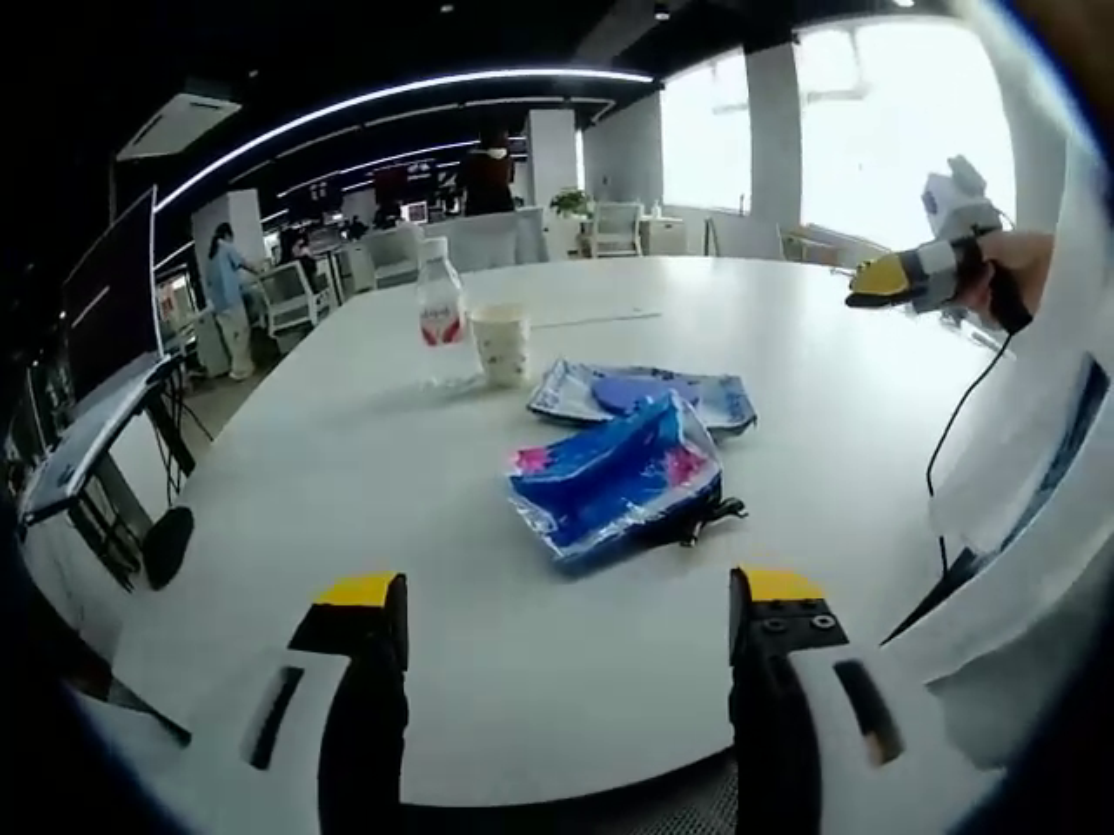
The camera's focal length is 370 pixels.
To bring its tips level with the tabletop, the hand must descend 0.091 m.
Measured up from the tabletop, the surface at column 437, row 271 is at 0.141 m.
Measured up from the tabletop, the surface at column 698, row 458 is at 0.038 m.
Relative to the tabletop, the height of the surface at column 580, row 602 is 0.000 m.
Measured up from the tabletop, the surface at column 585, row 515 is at 0.021 m.
